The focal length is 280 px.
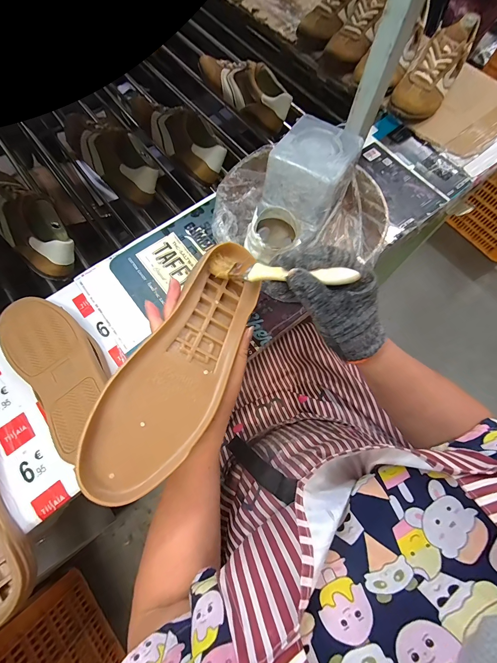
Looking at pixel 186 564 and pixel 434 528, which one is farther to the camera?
pixel 186 564

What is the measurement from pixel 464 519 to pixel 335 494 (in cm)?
8.7

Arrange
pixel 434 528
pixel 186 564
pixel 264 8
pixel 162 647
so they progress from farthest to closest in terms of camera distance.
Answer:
pixel 264 8 → pixel 186 564 → pixel 162 647 → pixel 434 528

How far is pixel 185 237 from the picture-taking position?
47.3 centimetres

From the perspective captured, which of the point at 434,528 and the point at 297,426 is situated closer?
the point at 434,528

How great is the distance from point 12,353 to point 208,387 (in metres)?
0.288

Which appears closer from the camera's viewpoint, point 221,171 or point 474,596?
point 474,596

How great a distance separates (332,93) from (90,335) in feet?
2.402

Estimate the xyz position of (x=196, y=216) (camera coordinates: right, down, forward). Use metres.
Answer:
(-0.089, -0.196, 0.485)

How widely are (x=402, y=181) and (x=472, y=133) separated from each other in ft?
0.589

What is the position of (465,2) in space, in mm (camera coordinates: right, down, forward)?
(709, -1076, 930)

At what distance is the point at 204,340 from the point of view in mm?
288

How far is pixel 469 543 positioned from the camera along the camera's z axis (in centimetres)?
18.0

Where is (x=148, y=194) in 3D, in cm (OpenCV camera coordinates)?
(-19.0, -25.9, 54.0)

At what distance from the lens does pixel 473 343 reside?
1.308m

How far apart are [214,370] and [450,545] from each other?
215 millimetres

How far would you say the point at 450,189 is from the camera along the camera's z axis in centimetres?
52.8

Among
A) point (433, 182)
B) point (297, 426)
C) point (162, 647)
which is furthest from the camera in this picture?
point (433, 182)

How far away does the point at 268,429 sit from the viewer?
1.448 ft

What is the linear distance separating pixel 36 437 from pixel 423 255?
1648mm

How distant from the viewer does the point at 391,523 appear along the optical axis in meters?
0.214

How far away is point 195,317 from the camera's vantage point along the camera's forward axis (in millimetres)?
290

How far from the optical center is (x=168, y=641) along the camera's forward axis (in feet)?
0.736
